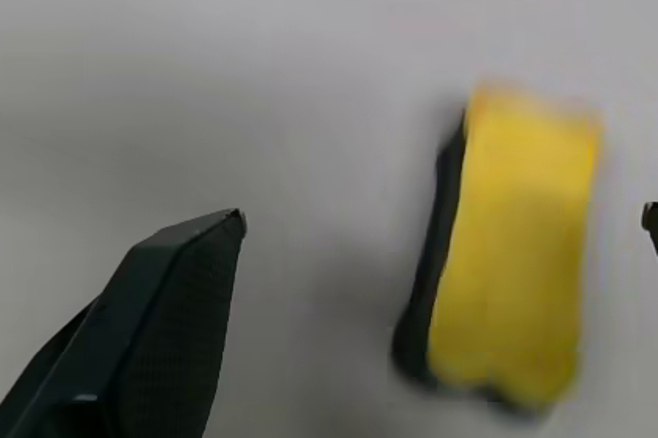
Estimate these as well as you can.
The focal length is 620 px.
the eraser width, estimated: 42 mm
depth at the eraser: 146 mm
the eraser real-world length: 77 mm
